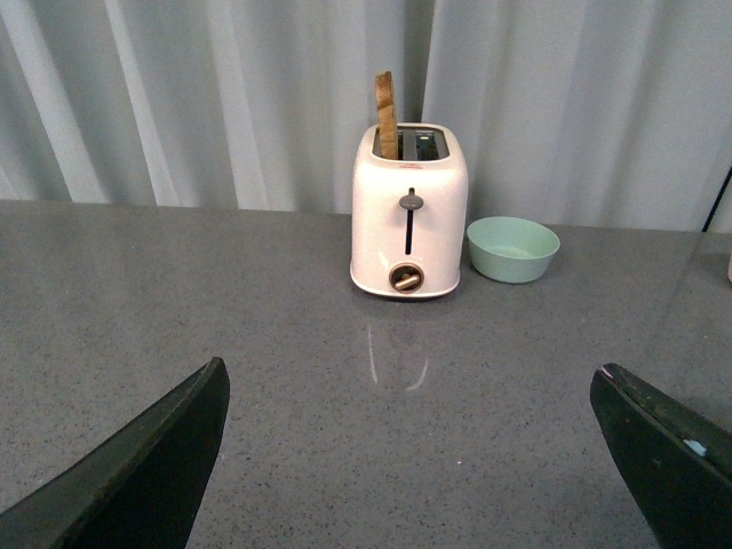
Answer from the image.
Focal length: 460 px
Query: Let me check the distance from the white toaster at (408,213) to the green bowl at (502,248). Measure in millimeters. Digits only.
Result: 249
